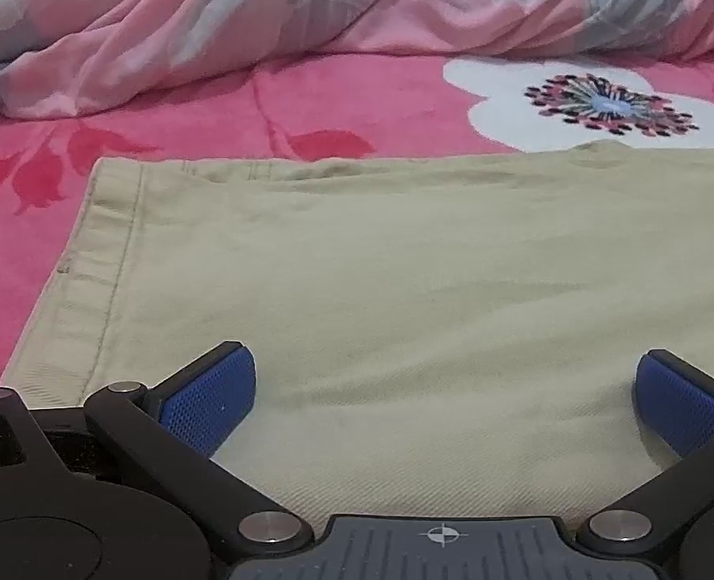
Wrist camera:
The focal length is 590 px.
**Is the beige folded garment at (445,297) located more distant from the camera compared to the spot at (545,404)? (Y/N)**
Y

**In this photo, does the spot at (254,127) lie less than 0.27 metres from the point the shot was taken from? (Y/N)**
N

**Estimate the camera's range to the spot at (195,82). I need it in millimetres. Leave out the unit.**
401

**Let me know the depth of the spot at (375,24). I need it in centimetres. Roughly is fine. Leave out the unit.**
46

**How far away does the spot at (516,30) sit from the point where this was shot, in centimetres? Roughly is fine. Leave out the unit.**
45

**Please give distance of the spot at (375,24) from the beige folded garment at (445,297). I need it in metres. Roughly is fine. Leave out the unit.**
0.35

